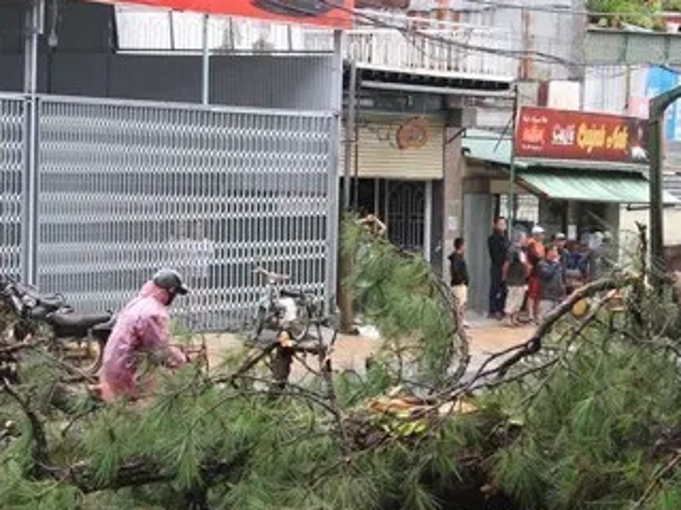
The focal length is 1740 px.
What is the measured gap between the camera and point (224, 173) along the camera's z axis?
20.8 m

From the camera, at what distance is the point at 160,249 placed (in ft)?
64.9

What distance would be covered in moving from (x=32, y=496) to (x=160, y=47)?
1598cm

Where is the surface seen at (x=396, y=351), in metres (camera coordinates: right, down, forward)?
(0.28, 0.49, 8.74)

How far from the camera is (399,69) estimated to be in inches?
975

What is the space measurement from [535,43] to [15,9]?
39.3 feet

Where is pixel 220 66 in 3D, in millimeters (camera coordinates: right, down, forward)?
(-1615, -2543, 23649)

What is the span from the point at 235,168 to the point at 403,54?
570cm

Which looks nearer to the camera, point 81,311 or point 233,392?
point 233,392

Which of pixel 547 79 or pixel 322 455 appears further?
pixel 547 79

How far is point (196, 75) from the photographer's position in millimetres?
23861

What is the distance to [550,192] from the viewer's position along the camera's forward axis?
2592 centimetres

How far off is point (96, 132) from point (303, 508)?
12547 millimetres

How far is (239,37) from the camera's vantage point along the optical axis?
2339 cm

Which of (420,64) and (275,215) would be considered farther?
(420,64)

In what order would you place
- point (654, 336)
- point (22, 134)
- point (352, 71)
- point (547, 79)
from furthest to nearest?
point (547, 79)
point (352, 71)
point (22, 134)
point (654, 336)

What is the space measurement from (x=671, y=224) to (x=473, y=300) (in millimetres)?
7348

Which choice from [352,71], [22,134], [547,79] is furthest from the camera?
[547,79]

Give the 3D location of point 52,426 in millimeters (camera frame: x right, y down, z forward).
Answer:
(-1409, 840, 8647)

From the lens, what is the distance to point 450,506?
7.67 meters

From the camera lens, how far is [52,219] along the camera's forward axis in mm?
18659

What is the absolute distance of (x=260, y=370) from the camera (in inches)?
340

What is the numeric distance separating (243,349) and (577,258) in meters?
17.0
